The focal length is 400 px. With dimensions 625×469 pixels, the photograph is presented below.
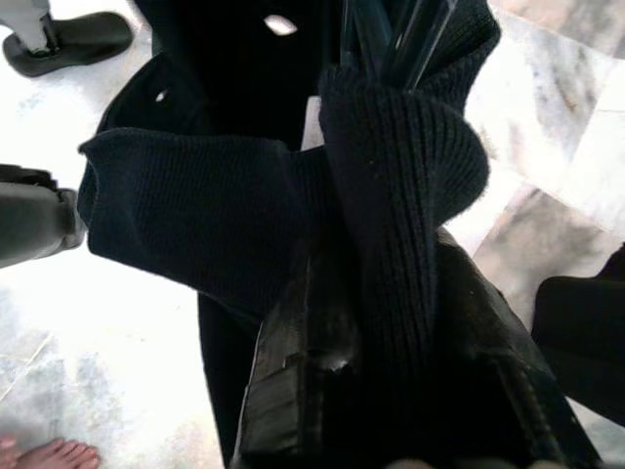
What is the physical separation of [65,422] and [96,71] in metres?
0.603

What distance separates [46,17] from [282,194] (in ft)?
2.276

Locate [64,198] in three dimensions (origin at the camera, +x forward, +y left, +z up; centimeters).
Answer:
(40.4, 25.7, 3.1)

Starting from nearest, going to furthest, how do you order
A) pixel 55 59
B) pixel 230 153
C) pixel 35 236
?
pixel 230 153
pixel 35 236
pixel 55 59

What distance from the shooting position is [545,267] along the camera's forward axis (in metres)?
0.942

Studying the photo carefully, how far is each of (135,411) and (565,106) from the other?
1.122m

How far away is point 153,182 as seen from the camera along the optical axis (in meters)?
0.105

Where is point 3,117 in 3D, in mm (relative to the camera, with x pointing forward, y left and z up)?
(617, 488, 175)

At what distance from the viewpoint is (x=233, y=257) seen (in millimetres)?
106

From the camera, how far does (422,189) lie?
2.29 inches

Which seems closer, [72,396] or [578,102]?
[72,396]

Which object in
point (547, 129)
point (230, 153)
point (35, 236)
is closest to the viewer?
point (230, 153)

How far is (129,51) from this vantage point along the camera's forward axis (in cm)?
65.7

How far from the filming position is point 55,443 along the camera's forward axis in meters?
0.682

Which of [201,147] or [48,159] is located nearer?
[201,147]

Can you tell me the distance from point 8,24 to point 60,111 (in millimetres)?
128

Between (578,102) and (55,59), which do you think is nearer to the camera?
(55,59)

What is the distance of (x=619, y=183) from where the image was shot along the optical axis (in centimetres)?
98.4

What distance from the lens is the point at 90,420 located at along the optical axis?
0.693m

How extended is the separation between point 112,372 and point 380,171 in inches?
30.65

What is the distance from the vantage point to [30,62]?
0.618 metres

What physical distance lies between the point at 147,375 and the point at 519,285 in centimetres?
82.3

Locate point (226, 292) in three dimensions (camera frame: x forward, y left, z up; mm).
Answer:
(107, 24, -17)
